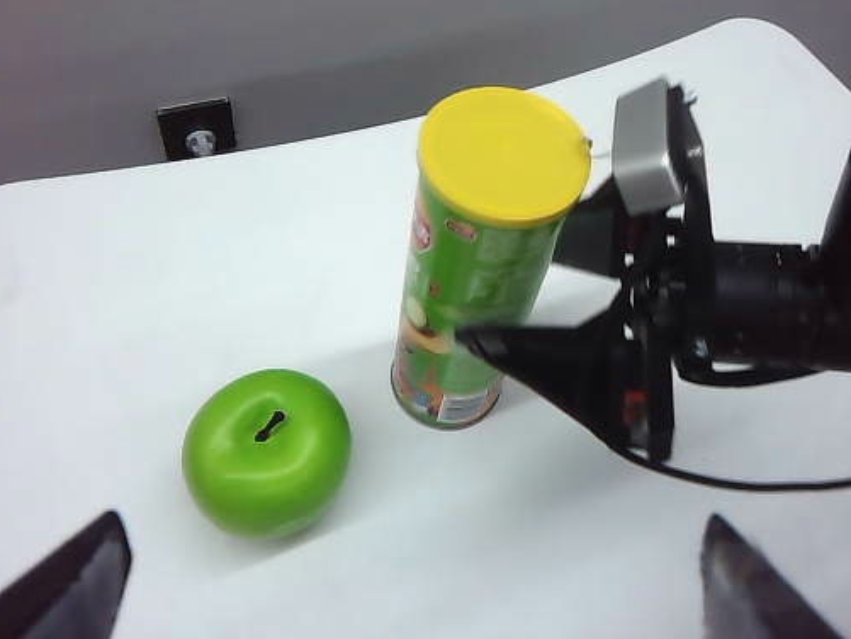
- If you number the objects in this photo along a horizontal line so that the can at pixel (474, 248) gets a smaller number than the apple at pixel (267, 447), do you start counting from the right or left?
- Right.
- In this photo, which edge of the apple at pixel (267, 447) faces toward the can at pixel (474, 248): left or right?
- Right.
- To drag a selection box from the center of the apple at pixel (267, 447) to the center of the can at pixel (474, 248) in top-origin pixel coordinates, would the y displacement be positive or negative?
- Negative.
